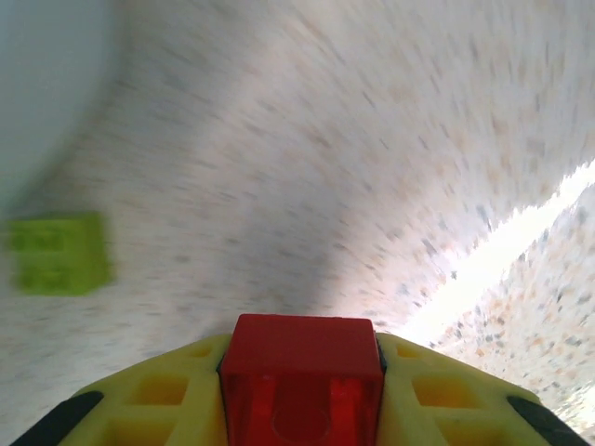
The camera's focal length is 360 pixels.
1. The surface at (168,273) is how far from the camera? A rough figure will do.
Depth: 16 centimeters.
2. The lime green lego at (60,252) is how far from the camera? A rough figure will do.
Depth: 14 centimeters.
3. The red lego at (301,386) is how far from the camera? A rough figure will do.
Depth: 7 centimeters.
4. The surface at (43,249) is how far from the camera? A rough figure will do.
Depth: 14 centimeters.
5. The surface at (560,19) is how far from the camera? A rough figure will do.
Depth: 12 centimeters.
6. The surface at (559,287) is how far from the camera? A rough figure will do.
Depth: 13 centimeters.
